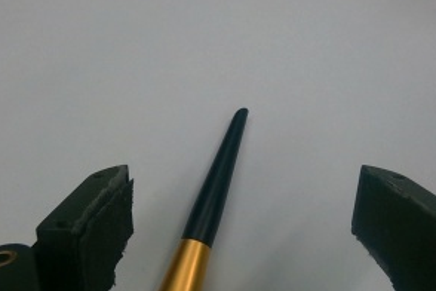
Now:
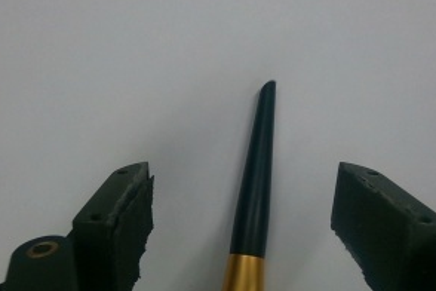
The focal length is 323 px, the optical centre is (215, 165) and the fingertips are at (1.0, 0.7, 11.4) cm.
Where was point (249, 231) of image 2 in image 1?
[201, 220]
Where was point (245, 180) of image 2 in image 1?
[206, 180]
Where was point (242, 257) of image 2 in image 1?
[190, 242]
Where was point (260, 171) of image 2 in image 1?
[220, 175]
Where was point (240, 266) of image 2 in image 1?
[187, 249]
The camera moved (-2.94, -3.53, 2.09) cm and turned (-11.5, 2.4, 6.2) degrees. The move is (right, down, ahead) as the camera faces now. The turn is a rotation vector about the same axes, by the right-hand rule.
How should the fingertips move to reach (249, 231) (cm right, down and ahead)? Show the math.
Same point in image 1: (201, 220)
Lens distortion: small
With the camera's turn undone = (201, 220) rotated by (11.5, -2.4, -6.2) degrees = (190, 157)
Disparity in y = 157 − 231 = -74 px
Pixels from centre = 157 − 165 = -8 px
Depth = (focal length × move down − pixels from centre × move ahead) ÷ disparity = (323 × (-3.53) − (-8) × 2.09) ÷ (-74) = (-1140.19 − (-16.72)) ÷ (-74) = -1123.47 ÷ (-74) = 15.2 cm
Right of the camera = (x − centre x) × depth ÷ focal length = (249 − 215) × 15.2 ÷ 323 = 1.6 cm
Down from the camera = (y − centre y) × depth ÷ focal length = (231 − 165) × 15.2 ÷ 323 = 3.1 cm
From the fingertips = (right, down, depth) − fingertips = (1.6, 3.1, 15.2) − (1.0, 0.7, 11.4) = (0.6, 2.4, 3.8) cm
If I closed now, would that point be between the fingertips? no
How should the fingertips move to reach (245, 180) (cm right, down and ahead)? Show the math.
Same point in image 1: (206, 180)
Lens distortion: small
With the camera's turn undone = (206, 180) rotated by (11.5, -2.4, -6.2) degrees = (190, 116)
Disparity in y = 116 − 180 = -64 px
Pixels from centre = 116 − 165 = -49 px
Depth = (focal length × move down − pixels from centre × move ahead) ÷ disparity = (323 × (-3.53) − (-49) × 2.09) ÷ (-64) = (-1140.19 − (-102.41)) ÷ (-64) = -1037.78 ÷ (-64) = 16.2 cm
Right of the camera = (x − centre x) × depth ÷ focal length = (245 − 215) × 16.2 ÷ 323 = 1.5 cm
Down from the camera = (y − centre y) × depth ÷ focal length = (180 − 165) × 16.2 ÷ 323 = 0.8 cm
From the fingertips = (right, down, depth) − fingertips = (1.5, 0.8, 16.2) − (1.0, 0.7, 11.4) = (0.5, 0.1, 4.8) cm
If I closed now, would that point be between the fingertips? no
